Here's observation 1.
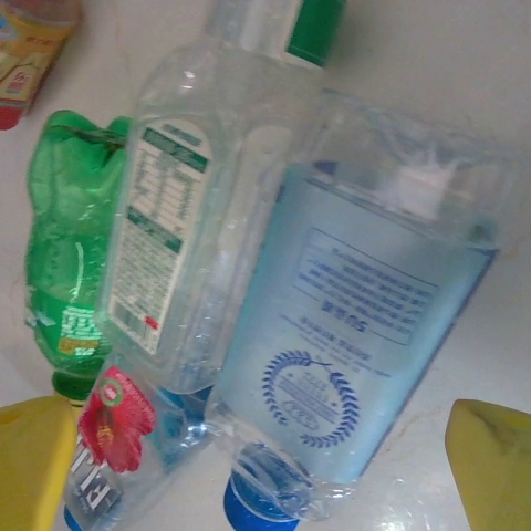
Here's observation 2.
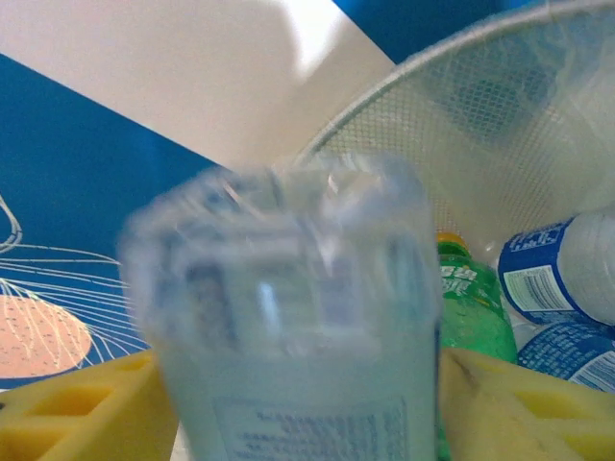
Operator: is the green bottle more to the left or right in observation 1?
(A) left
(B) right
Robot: A
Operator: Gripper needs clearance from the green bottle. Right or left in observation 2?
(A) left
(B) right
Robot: A
